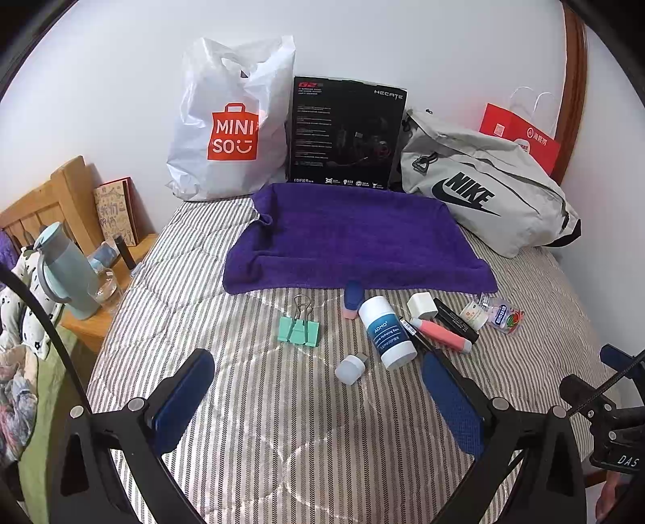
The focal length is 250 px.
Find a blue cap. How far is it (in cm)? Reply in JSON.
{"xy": [354, 293], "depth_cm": 26.4}
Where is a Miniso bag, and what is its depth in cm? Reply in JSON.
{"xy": [229, 144], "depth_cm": 34.8}
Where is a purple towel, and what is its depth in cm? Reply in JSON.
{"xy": [314, 237], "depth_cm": 37.0}
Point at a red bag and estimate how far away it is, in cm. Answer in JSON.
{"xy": [502, 122], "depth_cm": 34.8}
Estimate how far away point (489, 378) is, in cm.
22.5
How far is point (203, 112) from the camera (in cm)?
31.9
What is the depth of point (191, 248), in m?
0.35
